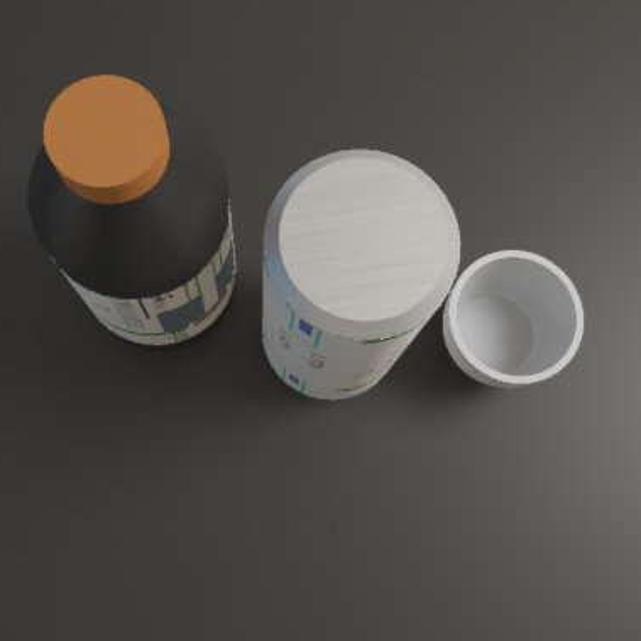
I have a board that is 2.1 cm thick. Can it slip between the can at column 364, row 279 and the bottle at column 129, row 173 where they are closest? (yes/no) no
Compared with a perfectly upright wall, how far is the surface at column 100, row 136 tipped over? about 90 deg
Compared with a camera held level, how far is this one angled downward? about 78 deg
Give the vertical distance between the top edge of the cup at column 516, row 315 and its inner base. about 3.5 cm
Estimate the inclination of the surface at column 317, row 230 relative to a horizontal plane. about 0 deg
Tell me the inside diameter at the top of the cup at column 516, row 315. about 4.4 cm
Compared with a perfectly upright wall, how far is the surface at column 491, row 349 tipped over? about 90 deg
